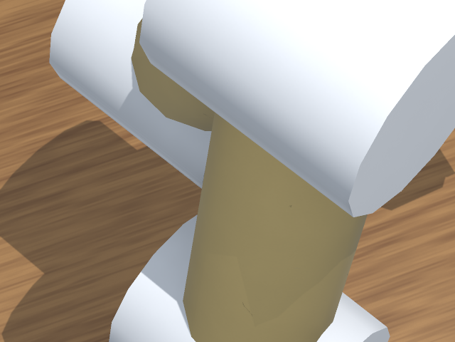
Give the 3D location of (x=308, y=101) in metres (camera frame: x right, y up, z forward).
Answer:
(0.026, 0.022, 0.505)

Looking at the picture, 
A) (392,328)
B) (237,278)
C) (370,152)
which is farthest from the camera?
(392,328)

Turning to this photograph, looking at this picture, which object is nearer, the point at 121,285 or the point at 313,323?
the point at 313,323

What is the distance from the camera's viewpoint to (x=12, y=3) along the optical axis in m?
1.026

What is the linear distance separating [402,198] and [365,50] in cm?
46.9

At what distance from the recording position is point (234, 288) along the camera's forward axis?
2.045 ft

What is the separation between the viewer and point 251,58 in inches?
20.18

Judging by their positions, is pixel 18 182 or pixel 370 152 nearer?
pixel 370 152

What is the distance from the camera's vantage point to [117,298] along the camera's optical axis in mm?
927

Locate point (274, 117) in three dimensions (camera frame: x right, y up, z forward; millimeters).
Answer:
(15, 18, 516)

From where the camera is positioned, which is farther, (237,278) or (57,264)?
(57,264)

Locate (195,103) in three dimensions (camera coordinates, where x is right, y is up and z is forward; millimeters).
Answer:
(-12, 26, 615)

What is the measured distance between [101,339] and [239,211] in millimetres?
349

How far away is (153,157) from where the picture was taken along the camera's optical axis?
0.972m

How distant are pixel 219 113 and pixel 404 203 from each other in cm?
42.3

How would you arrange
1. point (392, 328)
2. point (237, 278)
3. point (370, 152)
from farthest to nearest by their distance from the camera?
point (392, 328)
point (237, 278)
point (370, 152)

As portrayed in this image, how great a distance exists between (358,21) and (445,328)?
1.474 feet

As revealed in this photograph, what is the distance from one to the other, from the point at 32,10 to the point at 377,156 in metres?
0.552

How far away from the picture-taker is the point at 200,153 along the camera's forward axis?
67.5cm

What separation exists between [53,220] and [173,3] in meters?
0.445

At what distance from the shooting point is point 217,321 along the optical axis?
0.649 metres

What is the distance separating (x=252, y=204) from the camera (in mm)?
577

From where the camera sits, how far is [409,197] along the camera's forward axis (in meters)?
0.958
